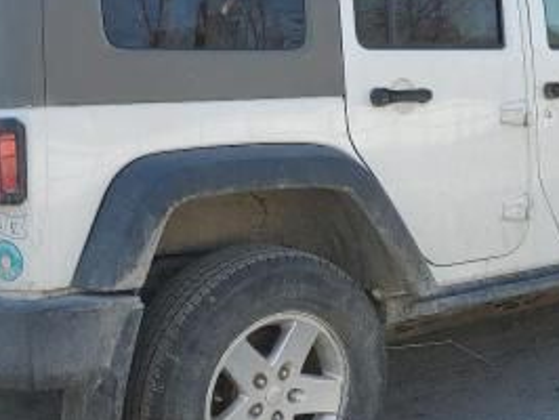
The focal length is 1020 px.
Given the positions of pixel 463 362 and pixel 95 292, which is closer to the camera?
pixel 95 292

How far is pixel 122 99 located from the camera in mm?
2879

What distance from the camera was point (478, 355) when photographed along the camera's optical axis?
186 inches

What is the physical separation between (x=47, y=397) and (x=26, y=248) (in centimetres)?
181

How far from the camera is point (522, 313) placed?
533cm

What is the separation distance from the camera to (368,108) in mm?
3375

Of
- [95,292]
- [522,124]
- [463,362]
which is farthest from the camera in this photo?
[463,362]

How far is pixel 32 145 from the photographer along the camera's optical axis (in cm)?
274

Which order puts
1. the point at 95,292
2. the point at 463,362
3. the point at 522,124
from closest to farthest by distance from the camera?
1. the point at 95,292
2. the point at 522,124
3. the point at 463,362

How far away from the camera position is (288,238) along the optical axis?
3473mm

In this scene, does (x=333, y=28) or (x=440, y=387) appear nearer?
(x=333, y=28)

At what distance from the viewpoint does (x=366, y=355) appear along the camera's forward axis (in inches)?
129

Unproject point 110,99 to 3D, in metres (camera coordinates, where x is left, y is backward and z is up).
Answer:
(0.47, -2.86, 0.31)

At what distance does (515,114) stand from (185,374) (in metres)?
1.65

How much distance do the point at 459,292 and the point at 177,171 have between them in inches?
50.1

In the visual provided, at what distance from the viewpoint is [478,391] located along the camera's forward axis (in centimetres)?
427

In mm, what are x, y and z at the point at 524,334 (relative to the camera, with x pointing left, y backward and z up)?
(-1204, -4980, -613)

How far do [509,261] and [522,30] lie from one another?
0.87 m

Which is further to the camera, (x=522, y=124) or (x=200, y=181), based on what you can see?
(x=522, y=124)

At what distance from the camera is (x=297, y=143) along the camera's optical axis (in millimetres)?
3204

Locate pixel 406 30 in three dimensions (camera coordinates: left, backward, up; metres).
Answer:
(-0.44, -3.52, 0.63)

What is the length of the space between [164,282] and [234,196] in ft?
1.14

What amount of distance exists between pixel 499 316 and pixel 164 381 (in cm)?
282
